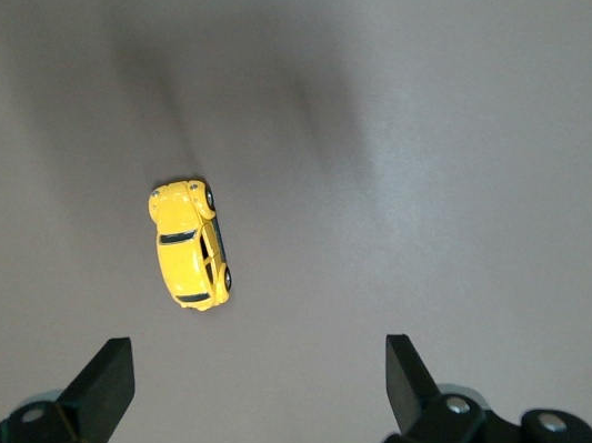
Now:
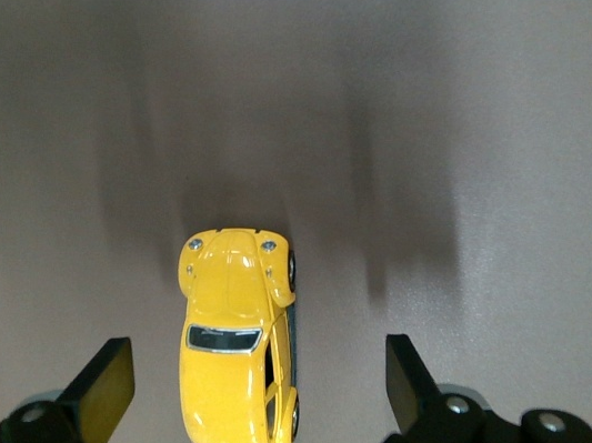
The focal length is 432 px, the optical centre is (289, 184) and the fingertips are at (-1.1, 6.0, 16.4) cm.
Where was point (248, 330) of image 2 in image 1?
[189, 231]
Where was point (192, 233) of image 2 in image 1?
[153, 188]
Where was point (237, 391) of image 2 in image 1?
[188, 260]
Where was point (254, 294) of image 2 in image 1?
[190, 213]
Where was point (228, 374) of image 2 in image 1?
[182, 253]
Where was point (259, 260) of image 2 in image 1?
[190, 196]
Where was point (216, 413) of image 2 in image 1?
[180, 273]
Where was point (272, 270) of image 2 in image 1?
[197, 199]
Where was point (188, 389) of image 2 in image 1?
[164, 264]
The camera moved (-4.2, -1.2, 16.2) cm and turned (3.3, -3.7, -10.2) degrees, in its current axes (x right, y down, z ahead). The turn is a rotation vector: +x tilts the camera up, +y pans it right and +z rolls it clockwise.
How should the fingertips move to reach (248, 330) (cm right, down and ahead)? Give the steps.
Match in image 1: (189, 231)
Lens distortion: small
With the camera's turn undone = (189, 231) rotated by (-3.3, 3.7, 10.2) degrees = (208, 240)
Parallax in y = 240 - 330 = -90 px
Pixels from centre = 240 - 184 = 56 px
Depth = (focal length × move down - pixels from centre × move ahead) / parallax = (432 × (-1.2) - 56 × 16.2) / (-90) = (-518.4 - 907.2) / (-90) = -1425.6 / (-90) = 15.8 cm
Right of the camera = (x - centre x) × depth / focal length = (248 - 289) × 15.8 / 432 = -1.5 cm
Down from the camera = (y - centre y) × depth / focal length = (330 - 184) × 15.8 / 432 = 5.3 cm
Offset = (right, down, depth) - fingertips = (-1.5, 5.3, 15.8) - (-1.1, 6.0, 16.4) = (-0.4, -0.7, -0.6) cm
Between the fingers? yes
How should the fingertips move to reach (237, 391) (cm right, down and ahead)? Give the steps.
Match in image 1: (188, 260)
Lens distortion: small
With the camera's turn undone = (188, 260) rotated by (-3.3, 3.7, 10.2) degrees = (202, 268)
Parallax in y = 268 - 391 = -123 px
Pixels from centre = 268 - 184 = 84 px
Depth = (focal length × move down - pixels from centre × move ahead) / parallax = (432 × (-1.2) - 84 × 16.2) / (-123) = (-518.4 - 1360.8) / (-123) = -1879.2 / (-123) = 15.3 cm
Right of the camera = (x - centre x) × depth / focal length = (237 - 289) × 15.3 / 432 = -1.8 cm
Down from the camera = (y - centre y) × depth / focal length = (391 - 184) × 15.3 / 432 = 7.3 cm
Offset = (right, down, depth) - fingertips = (-1.8, 7.3, 15.3) - (-1.1, 6.0, 16.4) = (-0.7, 1.3, -1.1) cm
Between the fingers? maybe
